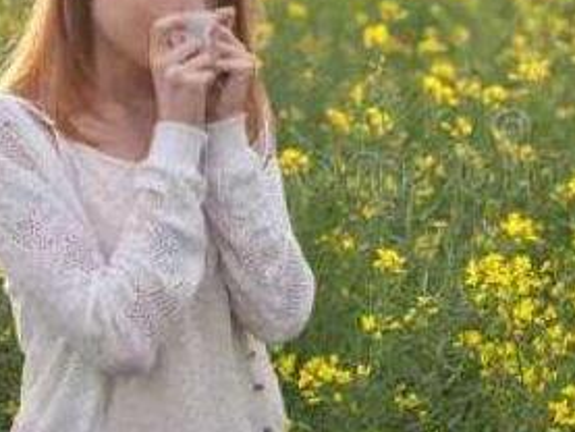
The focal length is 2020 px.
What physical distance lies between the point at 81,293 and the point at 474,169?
9.36ft

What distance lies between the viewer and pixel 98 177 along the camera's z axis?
2.72 meters

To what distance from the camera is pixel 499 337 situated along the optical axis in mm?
4159

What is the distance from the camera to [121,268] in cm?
257

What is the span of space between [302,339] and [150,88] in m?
1.83

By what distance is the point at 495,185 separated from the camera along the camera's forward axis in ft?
17.5

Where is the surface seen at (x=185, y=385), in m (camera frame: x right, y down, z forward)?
(-0.13, 0.22, 2.70)

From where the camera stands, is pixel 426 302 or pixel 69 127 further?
pixel 426 302

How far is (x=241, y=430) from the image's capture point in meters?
2.76

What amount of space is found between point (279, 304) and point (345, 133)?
9.67 ft

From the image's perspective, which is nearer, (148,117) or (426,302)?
(148,117)

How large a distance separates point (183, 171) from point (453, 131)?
2.97 meters

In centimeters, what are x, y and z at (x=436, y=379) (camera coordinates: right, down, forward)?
(31, 34, 417)

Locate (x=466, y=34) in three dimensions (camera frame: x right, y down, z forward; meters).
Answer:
(0.70, -0.71, 7.88)

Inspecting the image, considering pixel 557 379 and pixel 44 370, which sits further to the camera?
pixel 557 379

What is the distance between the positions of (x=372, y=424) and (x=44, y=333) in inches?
54.2

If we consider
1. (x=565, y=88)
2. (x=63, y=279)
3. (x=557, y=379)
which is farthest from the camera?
(x=565, y=88)

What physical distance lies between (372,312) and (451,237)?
0.54 metres

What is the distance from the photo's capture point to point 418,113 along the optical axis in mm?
6195

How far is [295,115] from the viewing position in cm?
622

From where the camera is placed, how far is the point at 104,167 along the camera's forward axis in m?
2.72

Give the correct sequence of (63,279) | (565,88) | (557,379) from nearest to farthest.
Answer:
(63,279)
(557,379)
(565,88)

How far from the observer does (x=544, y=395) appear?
153 inches
